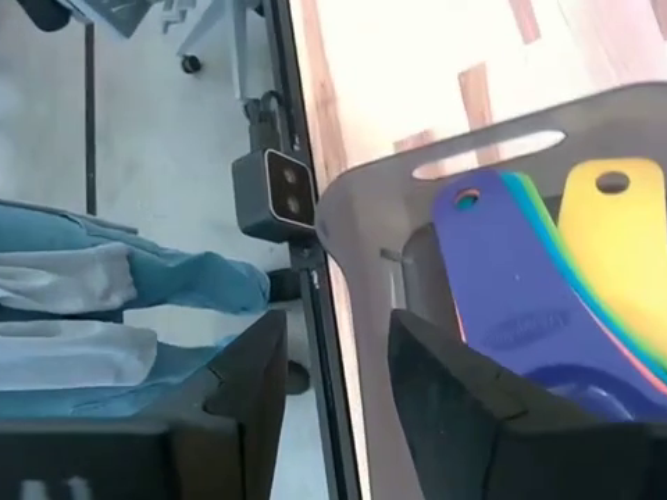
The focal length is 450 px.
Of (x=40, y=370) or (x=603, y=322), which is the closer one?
(x=603, y=322)

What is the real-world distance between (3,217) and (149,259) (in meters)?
0.255

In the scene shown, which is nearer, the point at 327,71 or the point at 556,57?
the point at 556,57

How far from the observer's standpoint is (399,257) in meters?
0.260

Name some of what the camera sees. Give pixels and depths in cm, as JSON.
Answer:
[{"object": "gray bin", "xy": [360, 228], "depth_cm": 21.7}, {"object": "blue handle", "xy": [499, 278], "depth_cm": 16.3}]

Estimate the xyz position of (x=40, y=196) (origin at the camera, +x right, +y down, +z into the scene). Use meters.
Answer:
(-1.413, -0.259, 2.051)

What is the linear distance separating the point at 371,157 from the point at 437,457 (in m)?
0.220

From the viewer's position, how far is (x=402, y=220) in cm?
24.0

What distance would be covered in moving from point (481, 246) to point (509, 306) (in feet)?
0.081

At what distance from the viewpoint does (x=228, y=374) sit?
0.069 m

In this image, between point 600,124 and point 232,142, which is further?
point 232,142

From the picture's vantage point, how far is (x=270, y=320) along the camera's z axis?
0.096m

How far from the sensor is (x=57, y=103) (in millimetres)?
2108

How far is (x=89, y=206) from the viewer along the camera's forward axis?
183.6cm

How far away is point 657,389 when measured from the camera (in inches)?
5.32

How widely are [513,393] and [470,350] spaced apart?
0.017m

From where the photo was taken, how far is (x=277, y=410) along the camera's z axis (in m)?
0.086

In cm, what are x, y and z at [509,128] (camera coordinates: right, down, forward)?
(6.4, -4.4, 17.1)
